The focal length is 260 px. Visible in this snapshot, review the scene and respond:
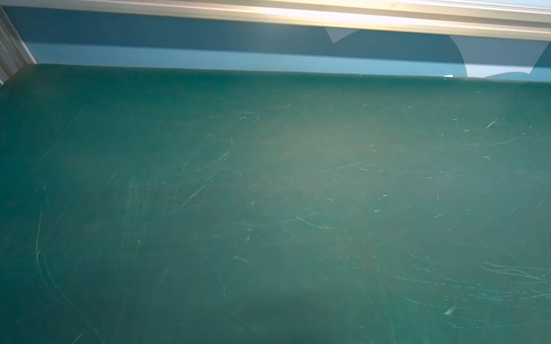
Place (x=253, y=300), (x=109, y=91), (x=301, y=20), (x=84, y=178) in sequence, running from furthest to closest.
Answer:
(x=301, y=20) → (x=109, y=91) → (x=84, y=178) → (x=253, y=300)

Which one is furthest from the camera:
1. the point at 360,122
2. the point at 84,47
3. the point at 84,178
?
the point at 84,47

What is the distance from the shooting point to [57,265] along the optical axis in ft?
0.587

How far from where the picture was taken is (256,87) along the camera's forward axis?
12.72 inches

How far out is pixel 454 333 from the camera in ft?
0.473

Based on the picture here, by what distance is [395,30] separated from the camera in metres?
0.341

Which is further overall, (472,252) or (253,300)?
(472,252)

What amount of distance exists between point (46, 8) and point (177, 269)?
35.6 centimetres

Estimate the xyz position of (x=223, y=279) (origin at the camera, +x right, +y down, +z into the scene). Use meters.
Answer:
(-0.033, 0.067, 0.170)

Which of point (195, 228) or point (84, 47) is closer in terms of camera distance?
point (195, 228)

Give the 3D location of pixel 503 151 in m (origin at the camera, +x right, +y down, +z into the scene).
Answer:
(0.250, -0.021, 0.261)

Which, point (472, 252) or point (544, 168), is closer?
point (472, 252)

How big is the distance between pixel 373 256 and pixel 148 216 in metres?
0.170

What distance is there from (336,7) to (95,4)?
27.0cm

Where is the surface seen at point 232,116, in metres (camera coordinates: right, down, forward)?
(-0.044, -0.053, 0.287)

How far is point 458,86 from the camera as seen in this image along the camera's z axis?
0.340 m

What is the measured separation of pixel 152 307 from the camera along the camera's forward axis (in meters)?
0.159

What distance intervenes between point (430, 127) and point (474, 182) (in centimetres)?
8.0

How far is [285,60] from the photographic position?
1.261 ft

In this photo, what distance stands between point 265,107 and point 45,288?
22.6cm

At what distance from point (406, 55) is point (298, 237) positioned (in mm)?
333

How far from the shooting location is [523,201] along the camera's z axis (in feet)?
0.709

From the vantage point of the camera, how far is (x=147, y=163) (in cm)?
24.0
